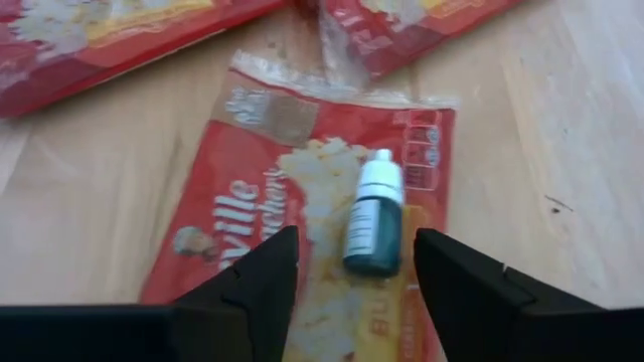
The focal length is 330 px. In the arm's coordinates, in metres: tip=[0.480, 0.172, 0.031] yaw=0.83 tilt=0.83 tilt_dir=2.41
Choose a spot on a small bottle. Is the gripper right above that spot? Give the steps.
Small bottle: pixel (374, 230)
Where the gripper would land: (355, 238)
Error right in the picture: about 0.006 m
Error up in the picture: about 0.000 m
Picture right, in the arm's axes = (cos(yaw), sin(yaw)) = (cos(0.83), sin(0.83)) = (0.675, 0.738)
Picture up, in the arm's axes = (-sin(yaw), cos(yaw)) = (-0.738, 0.675)
Move = error right * picture right + error up * picture up = 0.006 * (0.675, 0.738) + 0.000 * (-0.738, 0.675) = (0.004, 0.004) m
Target = tip + move = (0.480, 0.172) + (0.004, 0.004) = (0.484, 0.176) m
Length of the move = sqrt(0.004^2 + 0.004^2) = 0.006 m
Lined up (within 0.02 m)? 0.006 < 0.02, so yes
